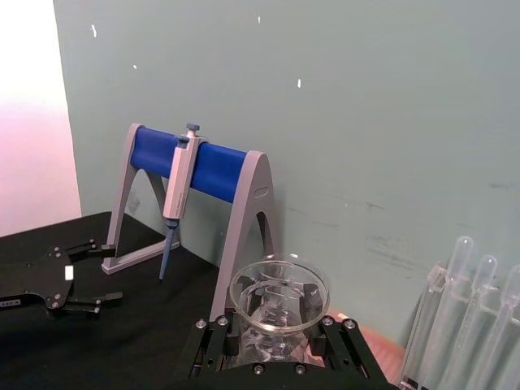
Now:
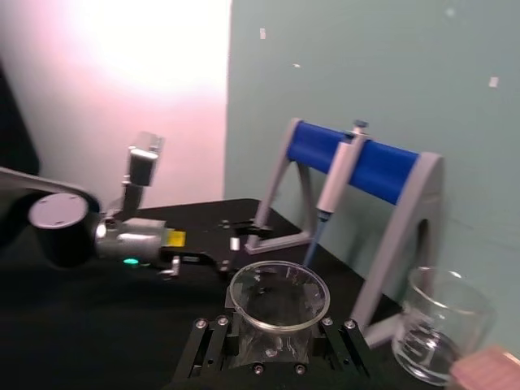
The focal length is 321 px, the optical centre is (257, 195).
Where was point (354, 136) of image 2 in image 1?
[188, 140]
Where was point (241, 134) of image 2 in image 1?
[89, 142]
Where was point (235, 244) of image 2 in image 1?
[69, 273]
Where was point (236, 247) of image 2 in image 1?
[70, 276]
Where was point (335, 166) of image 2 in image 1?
[174, 171]
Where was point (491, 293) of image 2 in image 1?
[324, 267]
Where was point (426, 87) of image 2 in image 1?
[251, 88]
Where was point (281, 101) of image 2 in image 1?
[125, 104]
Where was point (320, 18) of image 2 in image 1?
[150, 17]
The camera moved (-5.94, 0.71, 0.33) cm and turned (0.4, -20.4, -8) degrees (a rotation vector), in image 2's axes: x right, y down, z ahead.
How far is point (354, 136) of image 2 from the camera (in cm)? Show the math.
In image 1: (188, 140)
Lens distortion: small
Corrected for the turn = (188, 140) rotated by (-0.4, 20.4, 8) degrees = (311, 142)
Parallax in x = 311 - 354 = -43 px
Pixels from centre = 311 - 257 = 54 px
Depth = (focal length * move right - pixels from centre * move ahead) / parallax = (321 * (-5.94) - 54 * 0.33) / (-43) = (-1906.74 - 17.82) / (-43) = -1924.56 / (-43) = 44.8 cm
